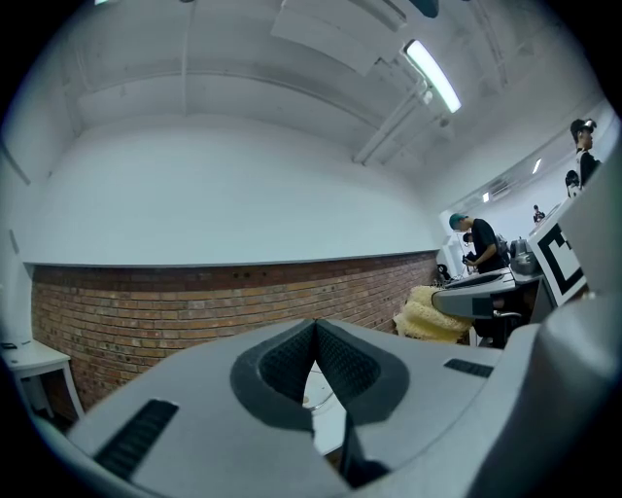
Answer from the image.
Checking the sponge seen at (428, 313) against the spot at (304, 262), the one with less depth is the sponge seen at (428, 313).
Taking depth into account, the spot at (401, 349) and the sponge seen at (428, 313) are 0.14 m apart.
Between the spot at (247, 199) and the spot at (442, 216), the one closer to the camera is the spot at (247, 199).
As far as I can tell, the spot at (269, 141) is 1.26 m from the camera.
The distance separating the spot at (352, 122) and the spot at (442, 216) is roughly 2.41 m.
From where the picture was taken, the spot at (401, 349) is about 0.06 m away.
